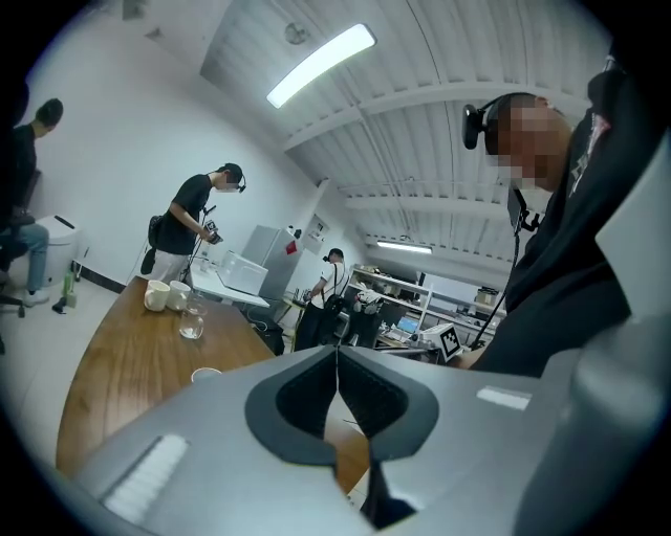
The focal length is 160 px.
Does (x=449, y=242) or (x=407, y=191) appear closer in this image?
(x=407, y=191)

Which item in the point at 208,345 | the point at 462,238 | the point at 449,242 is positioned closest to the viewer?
the point at 208,345

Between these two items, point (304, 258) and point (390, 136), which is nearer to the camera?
point (390, 136)

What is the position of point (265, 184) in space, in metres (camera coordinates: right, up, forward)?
(-0.979, 1.164, 2.006)

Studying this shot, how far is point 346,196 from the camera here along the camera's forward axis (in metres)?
3.040

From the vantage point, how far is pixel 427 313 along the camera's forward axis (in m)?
2.968

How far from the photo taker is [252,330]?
0.694 metres

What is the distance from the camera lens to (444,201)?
6.288ft

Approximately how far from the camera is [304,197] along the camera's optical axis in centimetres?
257.1

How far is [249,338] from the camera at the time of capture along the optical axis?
1.972 feet

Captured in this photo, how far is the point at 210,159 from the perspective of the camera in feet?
4.505

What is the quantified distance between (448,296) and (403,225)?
168.7 centimetres

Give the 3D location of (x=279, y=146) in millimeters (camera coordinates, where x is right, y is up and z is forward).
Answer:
(-833, 1821, 1982)

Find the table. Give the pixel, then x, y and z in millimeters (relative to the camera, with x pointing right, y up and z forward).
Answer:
(215, 284), at (-889, -133, 1019)

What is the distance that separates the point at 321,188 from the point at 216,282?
2307 millimetres

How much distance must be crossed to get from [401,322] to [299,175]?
307.5 centimetres

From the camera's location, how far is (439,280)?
3.655 metres

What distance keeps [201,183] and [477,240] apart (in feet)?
12.546
